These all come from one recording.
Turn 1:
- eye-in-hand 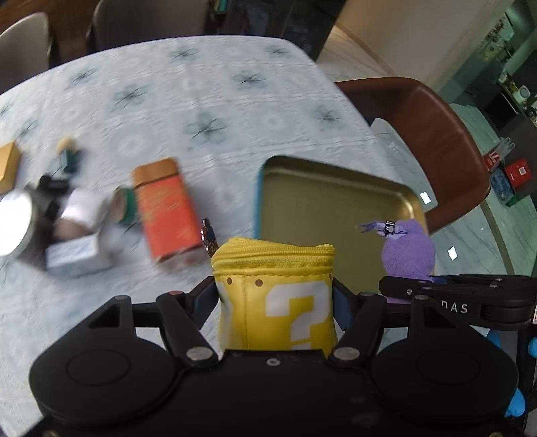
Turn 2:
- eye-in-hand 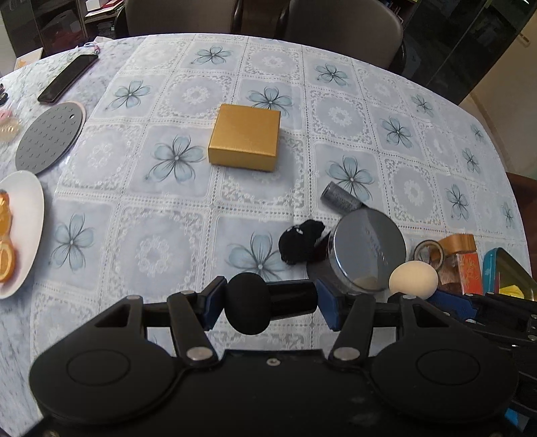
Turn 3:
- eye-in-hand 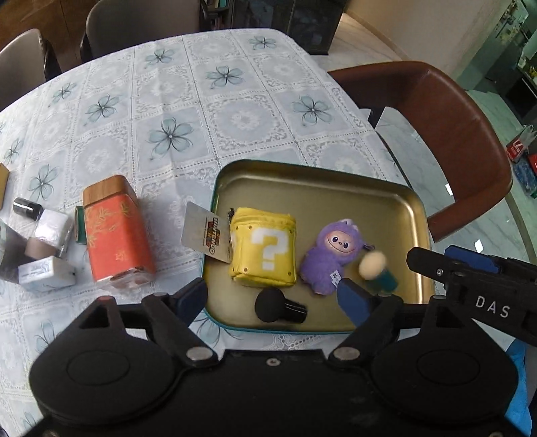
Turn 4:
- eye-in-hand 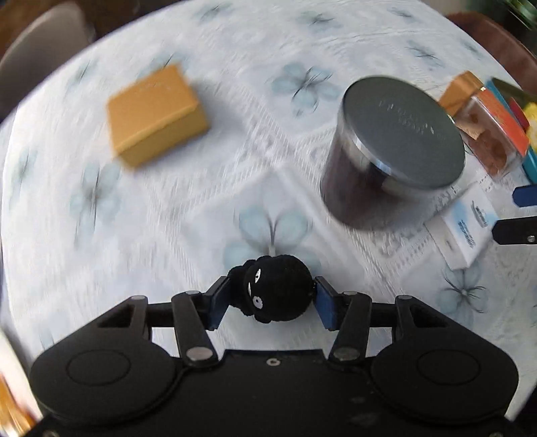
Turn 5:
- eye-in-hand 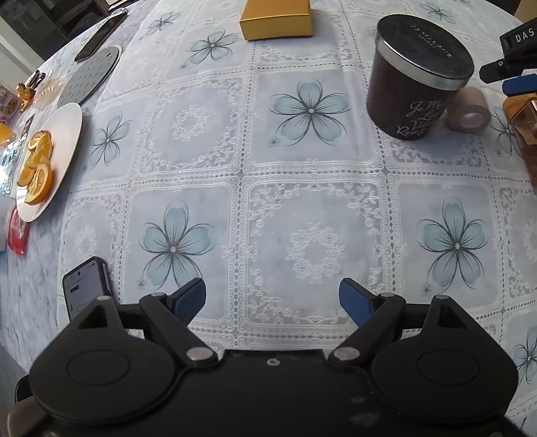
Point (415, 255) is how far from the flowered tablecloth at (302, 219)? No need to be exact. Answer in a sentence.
The distance is about 10 centimeters.
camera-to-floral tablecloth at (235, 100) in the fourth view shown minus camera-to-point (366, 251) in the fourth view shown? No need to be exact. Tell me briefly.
About 4 centimeters further away.
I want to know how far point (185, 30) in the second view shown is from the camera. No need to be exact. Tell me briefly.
Depth: 76 centimeters.
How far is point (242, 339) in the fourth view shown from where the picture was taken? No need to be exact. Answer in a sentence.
I'd say 16 centimeters.
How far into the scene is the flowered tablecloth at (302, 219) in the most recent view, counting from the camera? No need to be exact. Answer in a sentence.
It's 20 centimeters away.
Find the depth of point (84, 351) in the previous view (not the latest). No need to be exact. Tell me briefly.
Roughly 5 centimeters.
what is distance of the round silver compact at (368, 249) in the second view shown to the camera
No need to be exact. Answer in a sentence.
I'd say 22 centimeters.
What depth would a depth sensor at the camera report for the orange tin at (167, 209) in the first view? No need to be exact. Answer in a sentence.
Its depth is about 25 centimeters.
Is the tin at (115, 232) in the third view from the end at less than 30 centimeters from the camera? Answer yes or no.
Yes.
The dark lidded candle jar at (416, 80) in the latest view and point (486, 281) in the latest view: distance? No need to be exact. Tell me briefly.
18 centimeters or so.
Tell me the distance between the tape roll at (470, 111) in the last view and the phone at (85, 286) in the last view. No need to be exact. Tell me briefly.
Close to 42 centimeters.
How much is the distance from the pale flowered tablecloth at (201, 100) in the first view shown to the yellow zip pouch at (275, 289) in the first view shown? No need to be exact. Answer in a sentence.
The distance is about 42 centimeters.
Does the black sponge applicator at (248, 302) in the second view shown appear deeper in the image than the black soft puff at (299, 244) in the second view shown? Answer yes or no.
No.
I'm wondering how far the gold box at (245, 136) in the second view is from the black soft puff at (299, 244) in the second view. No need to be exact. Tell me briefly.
approx 15 centimeters
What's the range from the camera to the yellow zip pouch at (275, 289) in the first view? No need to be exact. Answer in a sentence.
It's 11 centimeters away.
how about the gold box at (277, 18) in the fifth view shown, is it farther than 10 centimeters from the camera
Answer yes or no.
Yes.
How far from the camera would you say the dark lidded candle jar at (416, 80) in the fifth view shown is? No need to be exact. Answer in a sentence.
The dark lidded candle jar at (416, 80) in the fifth view shown sits about 13 centimeters away.
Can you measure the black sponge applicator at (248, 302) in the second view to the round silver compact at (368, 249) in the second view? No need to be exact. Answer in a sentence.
I'd say 13 centimeters.
